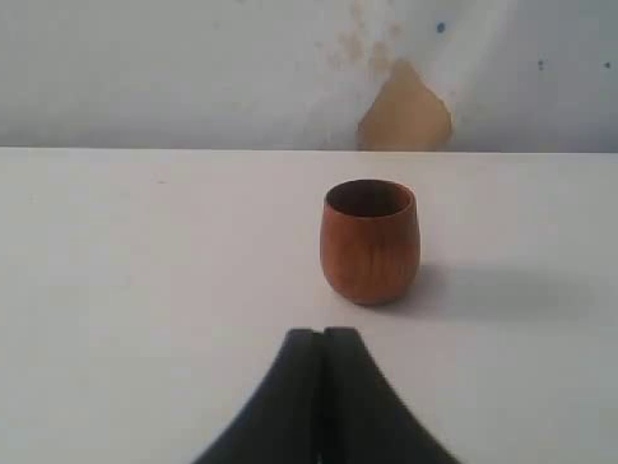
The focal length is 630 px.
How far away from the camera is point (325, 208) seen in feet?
1.47

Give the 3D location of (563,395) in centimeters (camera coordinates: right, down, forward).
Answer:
(14.9, 9.5, 37.6)

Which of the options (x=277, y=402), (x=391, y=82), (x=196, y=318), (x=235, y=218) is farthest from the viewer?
(x=391, y=82)

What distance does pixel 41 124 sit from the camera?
0.81 m

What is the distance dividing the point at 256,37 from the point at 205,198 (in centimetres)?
21.1

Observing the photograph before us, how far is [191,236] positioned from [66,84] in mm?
338

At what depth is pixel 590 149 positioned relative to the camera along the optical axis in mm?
755

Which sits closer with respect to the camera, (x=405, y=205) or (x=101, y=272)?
(x=405, y=205)

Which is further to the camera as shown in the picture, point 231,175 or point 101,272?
point 231,175

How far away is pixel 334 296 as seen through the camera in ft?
1.57

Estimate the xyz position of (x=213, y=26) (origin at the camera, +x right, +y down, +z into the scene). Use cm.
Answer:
(-11.2, -24.1, 72.3)

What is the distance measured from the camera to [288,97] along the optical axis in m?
0.76

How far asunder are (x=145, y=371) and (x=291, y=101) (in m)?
0.44

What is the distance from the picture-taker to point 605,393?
0.38 metres

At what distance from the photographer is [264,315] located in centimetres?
45.7

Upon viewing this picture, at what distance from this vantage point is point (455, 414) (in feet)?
1.20

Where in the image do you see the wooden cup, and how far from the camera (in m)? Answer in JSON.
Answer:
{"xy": [370, 240], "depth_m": 0.427}

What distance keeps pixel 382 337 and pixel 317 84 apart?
0.40 m
